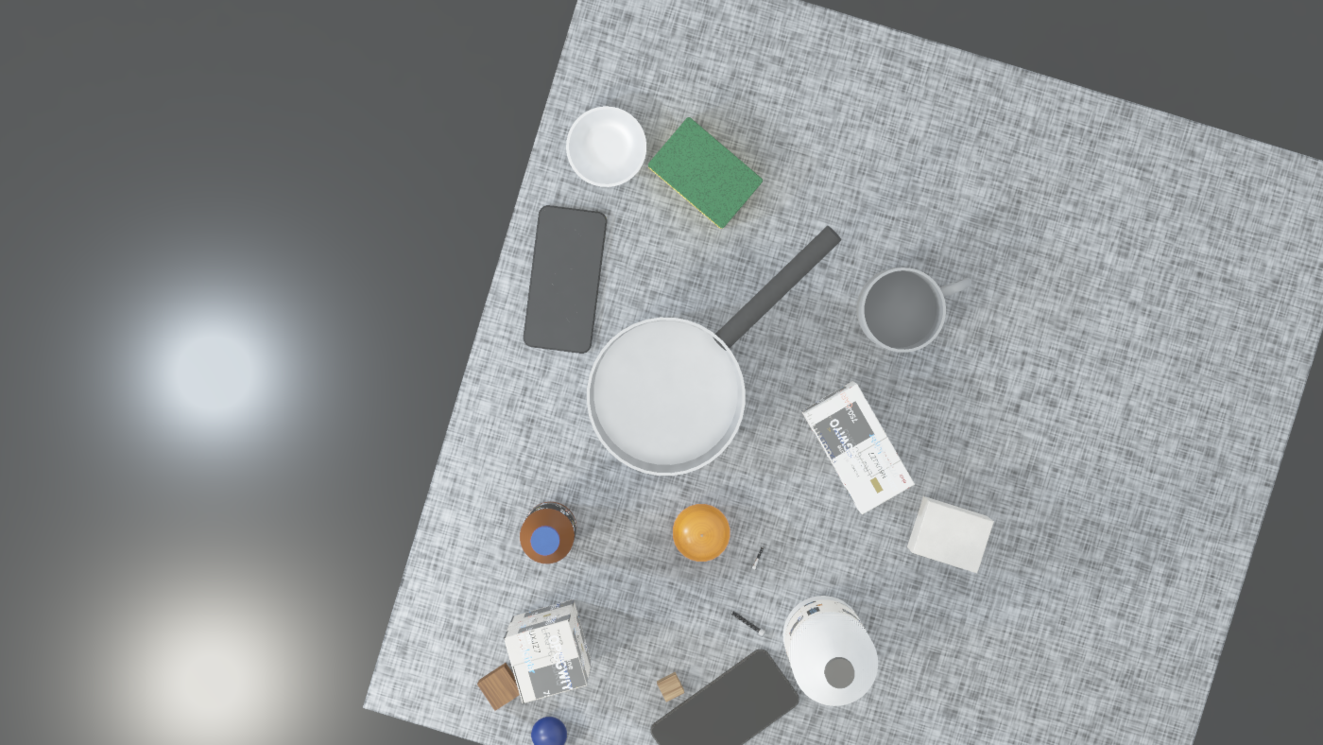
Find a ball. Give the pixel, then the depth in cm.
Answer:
[549, 732], 325.8 cm

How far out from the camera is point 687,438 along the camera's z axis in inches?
129.20

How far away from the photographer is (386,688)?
329.5 cm

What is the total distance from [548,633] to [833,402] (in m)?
0.402

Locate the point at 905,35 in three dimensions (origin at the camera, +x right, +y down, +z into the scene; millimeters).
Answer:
(268, -370, 3270)

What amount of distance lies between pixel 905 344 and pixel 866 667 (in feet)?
1.364

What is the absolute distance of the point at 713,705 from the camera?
3288 millimetres

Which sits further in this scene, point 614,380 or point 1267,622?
point 1267,622

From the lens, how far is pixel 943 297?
10.508ft

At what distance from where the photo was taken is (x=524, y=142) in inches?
154.58

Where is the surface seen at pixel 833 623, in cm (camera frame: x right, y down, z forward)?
(17.6, 25.7, 305.6)

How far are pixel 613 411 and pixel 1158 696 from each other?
26.75 inches

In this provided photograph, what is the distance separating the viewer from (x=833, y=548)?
3290 mm

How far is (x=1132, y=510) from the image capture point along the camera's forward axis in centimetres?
328.9

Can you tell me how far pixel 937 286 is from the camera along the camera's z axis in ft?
10.507

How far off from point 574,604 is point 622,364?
269mm

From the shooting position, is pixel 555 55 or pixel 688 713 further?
pixel 555 55

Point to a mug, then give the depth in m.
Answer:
[903, 308], 3.277 m
